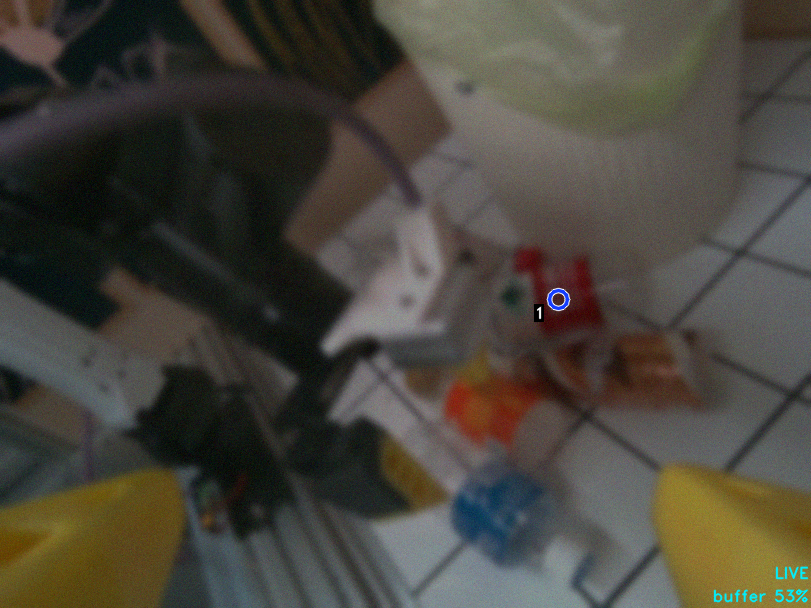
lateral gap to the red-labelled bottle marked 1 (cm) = 12.7 right
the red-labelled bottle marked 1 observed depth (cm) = 42.8
